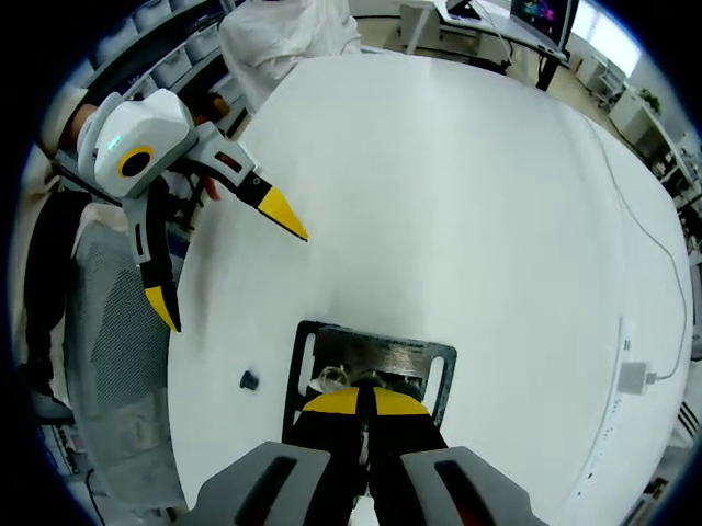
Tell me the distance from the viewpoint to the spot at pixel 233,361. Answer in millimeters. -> 198 mm
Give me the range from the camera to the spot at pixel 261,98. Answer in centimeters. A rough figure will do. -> 47 cm
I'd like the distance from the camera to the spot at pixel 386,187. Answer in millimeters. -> 220 mm
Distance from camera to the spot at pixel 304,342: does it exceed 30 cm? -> no
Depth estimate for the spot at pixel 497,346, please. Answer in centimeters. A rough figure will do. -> 18 cm
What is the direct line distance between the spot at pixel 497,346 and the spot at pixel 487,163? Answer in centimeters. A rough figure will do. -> 20 cm
